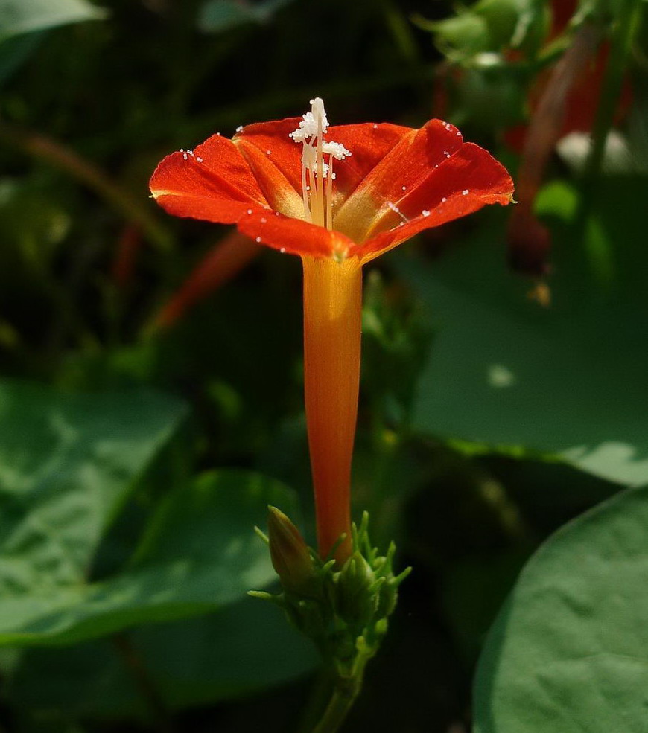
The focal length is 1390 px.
The camera depth at the white pistil is 5.0 in.
The camera depth at the red petal seen at (443, 198) is 4.6 in.
The camera depth at point (362, 481) is 7.2 in.
The camera depth at the orange flower tube is 4.7 in.
The camera depth at point (378, 596) is 4.7 in.
The camera depth at point (430, 478) is 7.2 in.
Point (339, 175) lies at roughly 5.2 in from the camera.
